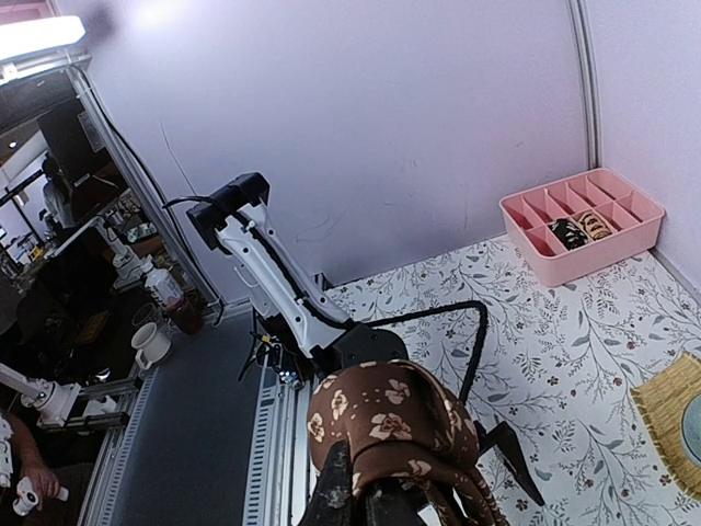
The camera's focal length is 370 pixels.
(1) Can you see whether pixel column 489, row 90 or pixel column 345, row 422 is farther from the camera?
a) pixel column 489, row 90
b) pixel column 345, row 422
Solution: a) pixel column 489, row 90
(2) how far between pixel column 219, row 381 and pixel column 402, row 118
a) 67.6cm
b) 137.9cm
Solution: a) 67.6cm
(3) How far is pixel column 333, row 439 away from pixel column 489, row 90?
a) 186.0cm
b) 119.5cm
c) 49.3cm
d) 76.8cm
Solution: d) 76.8cm
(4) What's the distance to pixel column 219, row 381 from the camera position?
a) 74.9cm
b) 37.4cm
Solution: a) 74.9cm
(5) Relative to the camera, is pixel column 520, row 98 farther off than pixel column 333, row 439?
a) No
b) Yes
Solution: b) Yes
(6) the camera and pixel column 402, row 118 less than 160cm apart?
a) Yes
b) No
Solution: a) Yes
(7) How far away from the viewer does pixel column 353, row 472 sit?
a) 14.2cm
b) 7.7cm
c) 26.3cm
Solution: b) 7.7cm
